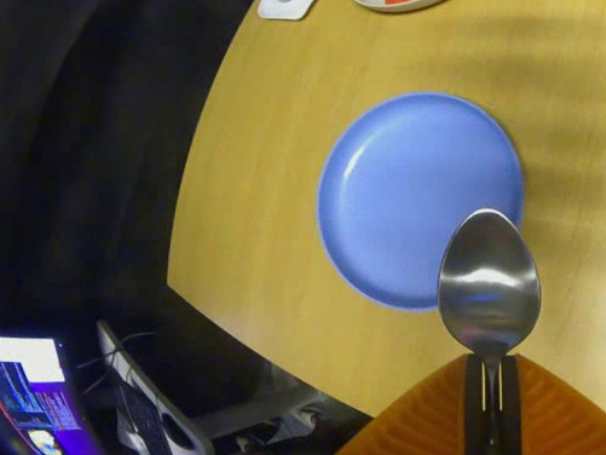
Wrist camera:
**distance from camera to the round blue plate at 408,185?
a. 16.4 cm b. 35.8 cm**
b

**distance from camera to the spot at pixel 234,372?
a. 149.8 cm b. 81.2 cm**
a

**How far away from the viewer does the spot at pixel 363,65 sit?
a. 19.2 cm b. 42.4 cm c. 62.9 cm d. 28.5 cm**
b

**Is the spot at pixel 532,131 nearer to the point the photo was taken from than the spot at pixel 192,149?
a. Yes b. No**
a

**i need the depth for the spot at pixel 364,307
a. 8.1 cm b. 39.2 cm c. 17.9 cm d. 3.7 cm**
b

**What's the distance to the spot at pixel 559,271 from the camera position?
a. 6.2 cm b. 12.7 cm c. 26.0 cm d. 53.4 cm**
c

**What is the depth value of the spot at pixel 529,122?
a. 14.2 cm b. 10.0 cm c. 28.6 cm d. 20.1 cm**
c

